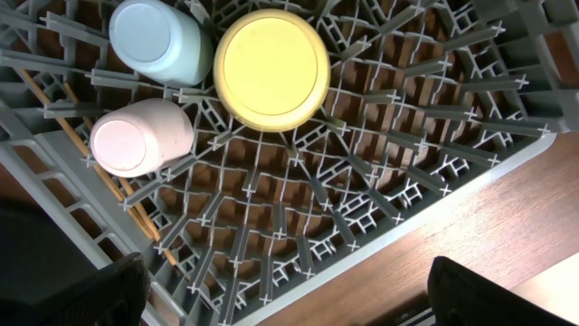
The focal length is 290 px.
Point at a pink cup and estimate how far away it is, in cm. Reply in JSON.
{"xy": [140, 136], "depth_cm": 24.6}
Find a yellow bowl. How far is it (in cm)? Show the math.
Location: (270, 67)
Opposite edges: (213, 71), (330, 71)
Size in pixels = 330 - 213 = 117 px
Real size: about 10.3 cm
Depth = focal length * real size / size in pixels = 290 * 10.3 / 117 = 25.5 cm
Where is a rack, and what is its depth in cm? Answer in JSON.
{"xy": [363, 208], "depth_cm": 36.9}
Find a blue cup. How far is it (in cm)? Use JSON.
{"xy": [159, 41], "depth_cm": 23.2}
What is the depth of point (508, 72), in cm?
33.6
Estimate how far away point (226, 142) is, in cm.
33.9
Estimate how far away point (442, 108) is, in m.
0.331
